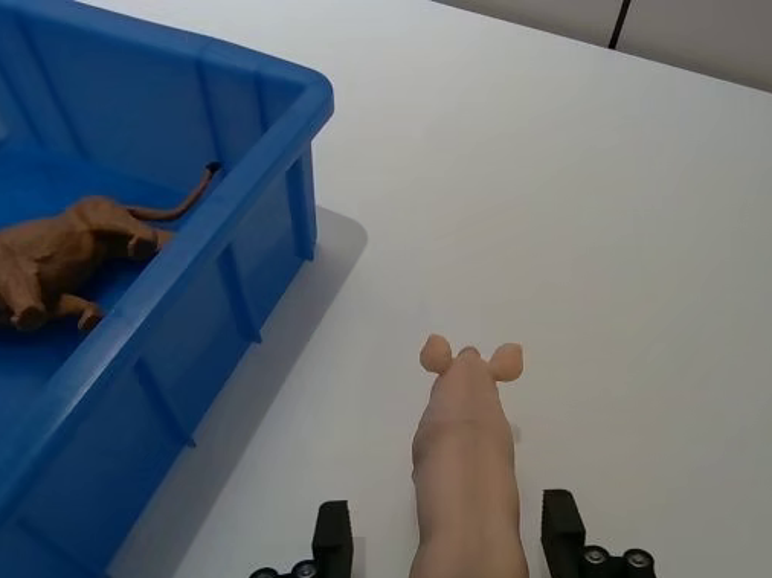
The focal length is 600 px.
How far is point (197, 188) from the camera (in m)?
0.244
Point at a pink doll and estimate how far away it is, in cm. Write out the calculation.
Position in the image: (467, 479)
Edge pixels: (415, 488), (517, 488)
Apparent size = 517 - 415 = 102 px
Actual size: about 2.7 cm
Depth = focal length * actual size / apparent size = 600 * 2.7 / 102 = 15.9 cm
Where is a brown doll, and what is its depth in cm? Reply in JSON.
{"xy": [51, 261], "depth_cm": 21.0}
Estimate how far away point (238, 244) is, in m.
0.188
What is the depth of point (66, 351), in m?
0.218
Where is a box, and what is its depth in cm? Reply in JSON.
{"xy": [273, 89], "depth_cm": 21.3}
